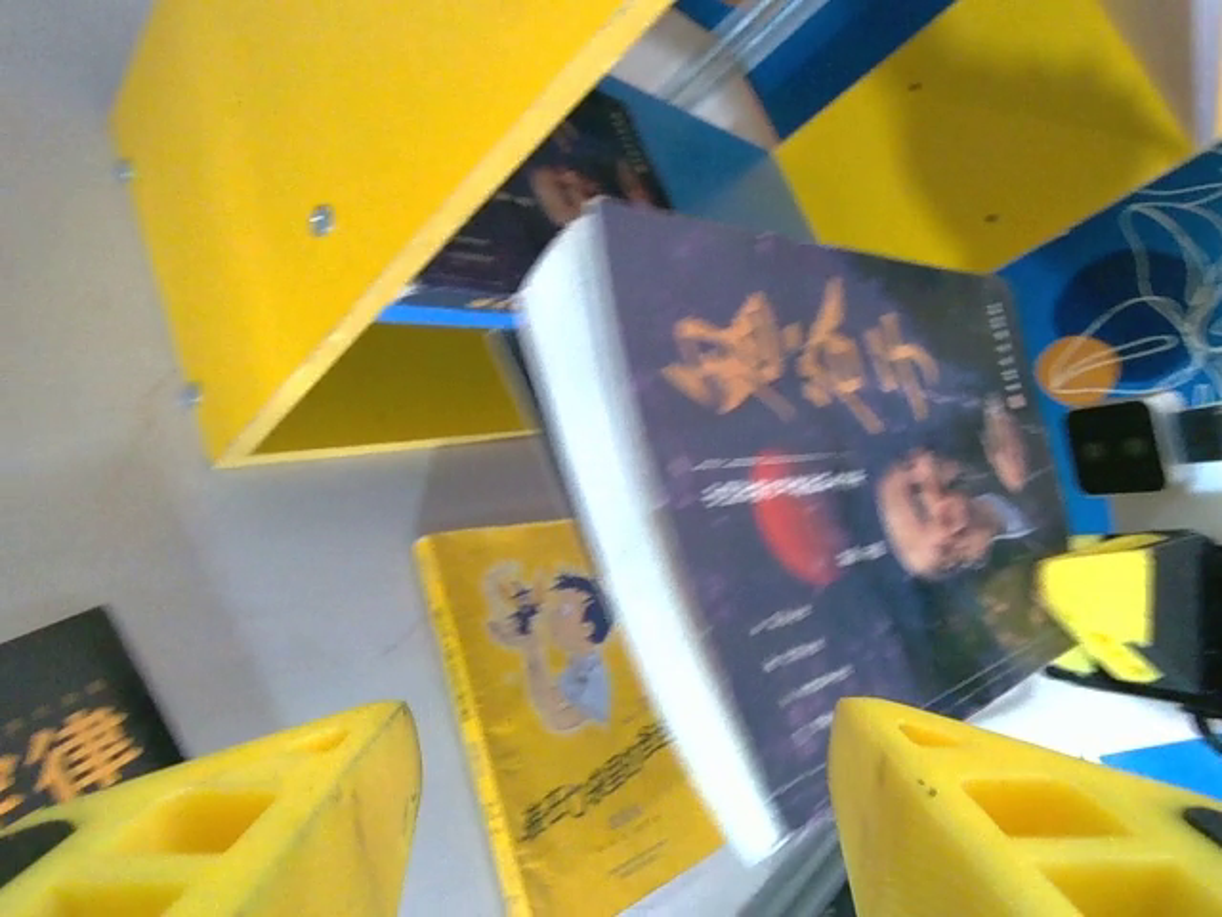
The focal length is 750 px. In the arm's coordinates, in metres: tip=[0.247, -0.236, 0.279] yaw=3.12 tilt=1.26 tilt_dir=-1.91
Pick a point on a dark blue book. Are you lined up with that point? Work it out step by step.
Dark blue book: at (821, 497)
Spot straight below the gripper: below the image
Error right in the image: about 0.088 m
Error up in the image: about 0.088 m
Image right, in the arm's axes = (cos(yaw), sin(yaw)) = (cos(3.12), sin(3.12)) = (-1.000, 0.022)
Image up, in the arm's axes = (-sin(yaw), cos(yaw)) = (-0.022, -1.000)
Move = error right * image right + error up * image up = 0.088 * (-1.000, 0.022) + 0.088 * (-0.022, -1.000) = (-0.090, -0.086) m
New position = tip + move = (0.247, -0.236) + (-0.090, -0.086) = (0.157, -0.322) m
Length of the move = sqrt((-0.090)^2 + (-0.086)^2) = 0.124 m
Lined up (within 0.02 m)? 0.124 >= 0.02, so no
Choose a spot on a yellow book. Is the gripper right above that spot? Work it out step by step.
Yellow book: at (575, 726)
Spot straight below the gripper: below the image
Error right in the image: about 0.199 m
Error up in the image: about 0.110 m
Image right, in the arm's axes = (cos(yaw), sin(yaw)) = (cos(3.12), sin(3.12)) = (-1.000, 0.022)
Image up, in the arm's axes = (-sin(yaw), cos(yaw)) = (-0.022, -1.000)
Move = error right * image right + error up * image up = 0.199 * (-1.000, 0.022) + 0.110 * (-0.022, -1.000) = (-0.201, -0.106) m
New position = tip + move = (0.247, -0.236) + (-0.201, -0.106) = (0.046, -0.342) m
Length of the move = sqrt((-0.201)^2 + (-0.106)^2) = 0.227 m
Lined up (within 0.02 m)? 0.227 >= 0.02, so no
